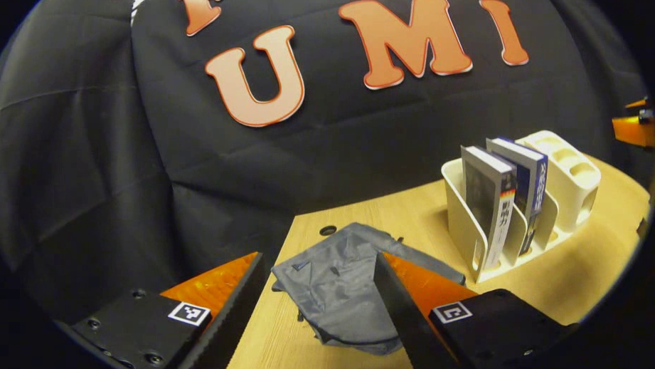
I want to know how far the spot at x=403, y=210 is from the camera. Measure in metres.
Approx. 0.695 metres

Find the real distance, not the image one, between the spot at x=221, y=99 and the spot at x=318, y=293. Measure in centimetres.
Approx. 65.7 centimetres

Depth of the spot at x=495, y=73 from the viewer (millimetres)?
Approx. 465 millimetres

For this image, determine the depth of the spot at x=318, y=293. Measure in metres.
Approx. 0.439 metres

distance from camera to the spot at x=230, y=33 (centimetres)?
Approx. 49.0 centimetres

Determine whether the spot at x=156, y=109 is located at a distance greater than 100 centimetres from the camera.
No

